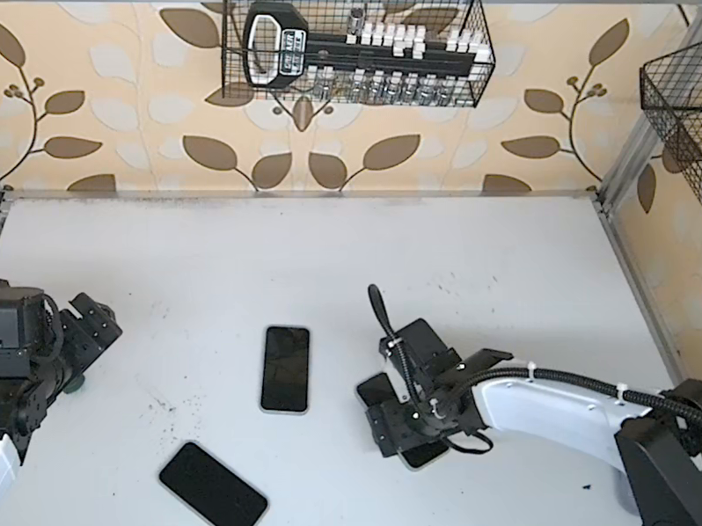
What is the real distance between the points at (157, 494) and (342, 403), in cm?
29.0
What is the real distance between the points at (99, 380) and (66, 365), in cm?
30.8
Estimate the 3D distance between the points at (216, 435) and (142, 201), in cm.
49.6
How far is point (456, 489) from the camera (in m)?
0.876
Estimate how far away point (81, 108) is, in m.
1.119
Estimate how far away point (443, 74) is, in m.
0.866
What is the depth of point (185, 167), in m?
1.217
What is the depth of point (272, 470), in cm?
89.7
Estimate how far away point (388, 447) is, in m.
0.853
